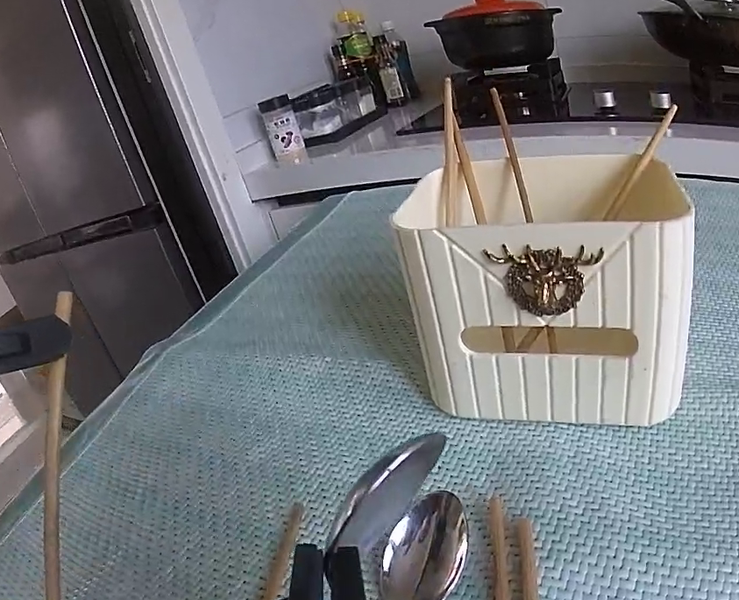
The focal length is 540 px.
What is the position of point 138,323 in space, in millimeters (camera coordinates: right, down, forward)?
(-520, 39, 1149)

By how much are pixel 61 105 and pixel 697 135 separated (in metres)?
1.062

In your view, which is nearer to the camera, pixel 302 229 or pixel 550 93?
pixel 302 229

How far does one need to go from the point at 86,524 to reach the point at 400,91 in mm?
1093

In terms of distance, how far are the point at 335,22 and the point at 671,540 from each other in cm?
126.6

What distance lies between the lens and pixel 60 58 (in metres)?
0.826

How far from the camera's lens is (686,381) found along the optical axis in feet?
0.989

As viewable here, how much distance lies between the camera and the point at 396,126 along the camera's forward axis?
93.4cm

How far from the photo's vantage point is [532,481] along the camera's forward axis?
26.3cm

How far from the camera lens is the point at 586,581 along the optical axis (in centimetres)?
20.3

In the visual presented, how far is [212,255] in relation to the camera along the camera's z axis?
92.9 centimetres

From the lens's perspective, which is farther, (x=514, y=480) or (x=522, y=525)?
(x=514, y=480)

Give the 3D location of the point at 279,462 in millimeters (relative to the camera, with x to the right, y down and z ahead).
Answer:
(-57, 102, 329)

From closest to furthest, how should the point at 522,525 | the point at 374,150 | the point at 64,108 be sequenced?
1. the point at 522,525
2. the point at 374,150
3. the point at 64,108

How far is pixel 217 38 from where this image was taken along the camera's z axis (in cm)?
83.7

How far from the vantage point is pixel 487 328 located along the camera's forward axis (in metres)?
0.285

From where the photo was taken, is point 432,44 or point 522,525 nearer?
point 522,525

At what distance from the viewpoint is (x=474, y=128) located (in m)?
0.782

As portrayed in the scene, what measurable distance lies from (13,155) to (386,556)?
1257mm

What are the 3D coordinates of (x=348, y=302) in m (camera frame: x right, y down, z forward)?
(-0.019, 0.002, 0.503)

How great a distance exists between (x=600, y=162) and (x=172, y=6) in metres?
0.719

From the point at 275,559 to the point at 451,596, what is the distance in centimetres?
9.8

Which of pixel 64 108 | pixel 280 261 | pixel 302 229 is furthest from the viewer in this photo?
pixel 64 108
